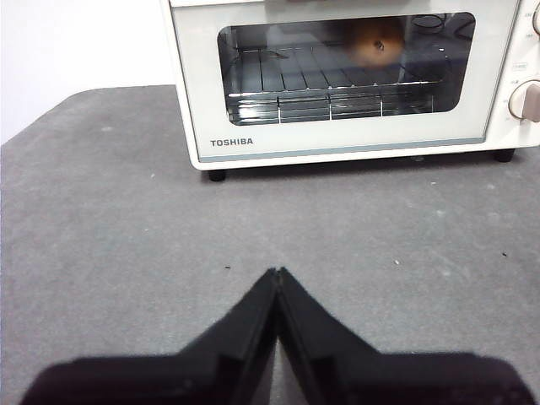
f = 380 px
In the pointing direction, the distance still to close between the jaws and the oven is 26 cm.
To point right at the oven, I need to shift 15 cm right and 7 cm up.
